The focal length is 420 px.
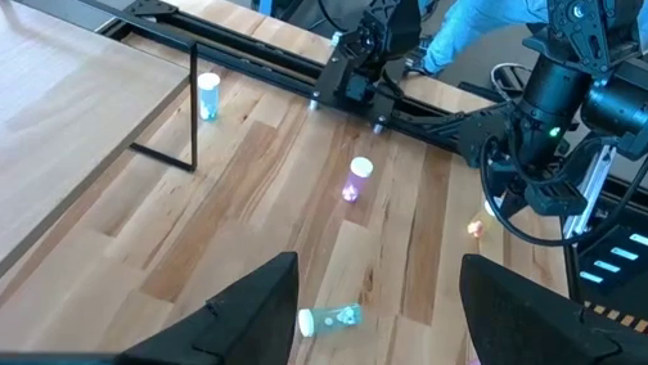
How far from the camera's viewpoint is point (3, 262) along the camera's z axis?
267mm

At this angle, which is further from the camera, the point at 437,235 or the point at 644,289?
the point at 644,289

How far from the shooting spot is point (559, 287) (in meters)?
0.52

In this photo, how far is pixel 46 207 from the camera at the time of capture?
0.965 ft

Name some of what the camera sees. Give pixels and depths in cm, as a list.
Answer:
- green bottle [327,319]: 43.1 cm

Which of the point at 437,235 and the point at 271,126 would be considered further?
the point at 271,126

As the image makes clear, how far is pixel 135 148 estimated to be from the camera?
529mm

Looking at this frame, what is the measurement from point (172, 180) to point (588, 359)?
0.51m

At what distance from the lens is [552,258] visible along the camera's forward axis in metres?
0.55

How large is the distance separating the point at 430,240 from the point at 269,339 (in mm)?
478

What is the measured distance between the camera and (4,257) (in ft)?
0.88

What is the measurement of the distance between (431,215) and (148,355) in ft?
1.74

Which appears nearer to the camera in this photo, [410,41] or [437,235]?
[437,235]

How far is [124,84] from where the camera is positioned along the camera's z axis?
1.268ft

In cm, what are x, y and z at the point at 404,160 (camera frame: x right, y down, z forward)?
(12.1, -3.3, 62.0)

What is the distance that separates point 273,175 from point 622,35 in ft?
1.32

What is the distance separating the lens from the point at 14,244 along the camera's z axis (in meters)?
0.27

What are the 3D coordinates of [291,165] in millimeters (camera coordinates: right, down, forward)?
(-43, -23, 567)
